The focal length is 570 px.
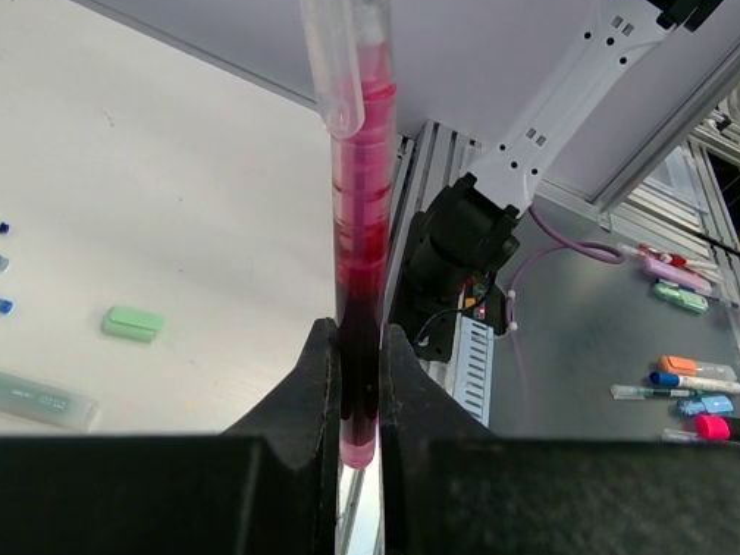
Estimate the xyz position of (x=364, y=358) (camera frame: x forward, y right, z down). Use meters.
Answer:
(0.118, -0.001, 0.017)

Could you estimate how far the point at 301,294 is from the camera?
22.12 inches

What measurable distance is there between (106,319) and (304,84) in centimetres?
50.0

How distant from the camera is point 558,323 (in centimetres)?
67.2

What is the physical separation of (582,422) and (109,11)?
798mm

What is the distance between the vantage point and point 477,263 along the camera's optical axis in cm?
53.0

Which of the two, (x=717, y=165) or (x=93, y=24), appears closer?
(x=93, y=24)

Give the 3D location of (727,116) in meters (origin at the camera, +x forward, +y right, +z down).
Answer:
(1.293, 0.826, -0.372)

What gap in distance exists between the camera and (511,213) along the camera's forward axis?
50.2cm

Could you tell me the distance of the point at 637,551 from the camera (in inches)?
1.26

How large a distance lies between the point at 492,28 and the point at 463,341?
0.412m

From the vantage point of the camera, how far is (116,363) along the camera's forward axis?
45.4 cm

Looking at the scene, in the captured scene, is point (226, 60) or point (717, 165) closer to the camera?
point (226, 60)

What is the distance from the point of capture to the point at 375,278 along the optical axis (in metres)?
0.105

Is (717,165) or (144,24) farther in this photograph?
(717,165)

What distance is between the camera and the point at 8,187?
1.681 feet

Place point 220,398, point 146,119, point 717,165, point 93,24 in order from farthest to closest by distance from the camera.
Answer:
point 717,165, point 93,24, point 146,119, point 220,398

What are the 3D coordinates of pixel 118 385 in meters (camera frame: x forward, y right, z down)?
(0.444, -0.195, 0.083)

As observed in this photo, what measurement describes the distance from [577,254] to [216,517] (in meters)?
0.795

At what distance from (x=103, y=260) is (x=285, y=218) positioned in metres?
0.189

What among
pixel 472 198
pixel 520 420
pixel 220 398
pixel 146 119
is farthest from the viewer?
pixel 146 119

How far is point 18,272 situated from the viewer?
468mm

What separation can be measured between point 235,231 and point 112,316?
0.159 meters
